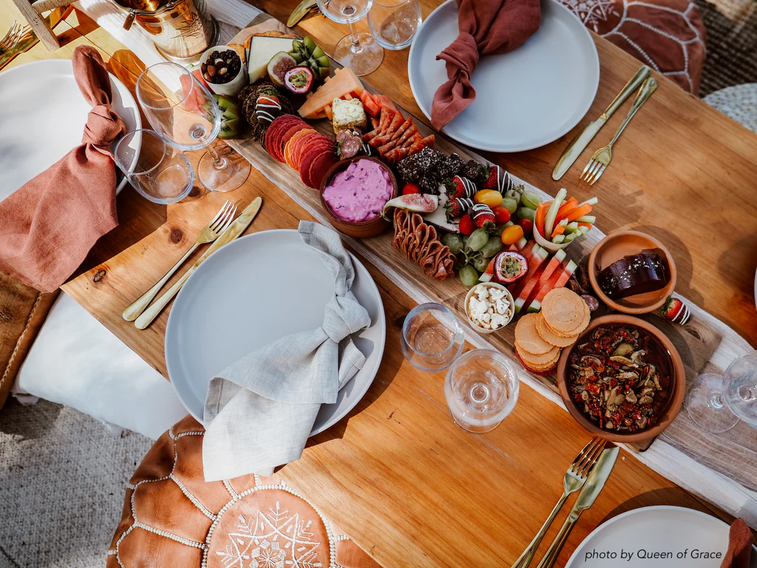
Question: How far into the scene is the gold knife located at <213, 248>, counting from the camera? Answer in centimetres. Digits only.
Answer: 86.3

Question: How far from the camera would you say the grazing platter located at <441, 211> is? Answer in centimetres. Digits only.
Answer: 78.7

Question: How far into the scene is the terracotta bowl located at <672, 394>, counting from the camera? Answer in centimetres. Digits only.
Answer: 72.4

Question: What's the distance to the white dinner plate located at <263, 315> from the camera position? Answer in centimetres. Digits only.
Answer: 83.3

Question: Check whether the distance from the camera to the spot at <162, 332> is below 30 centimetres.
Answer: No

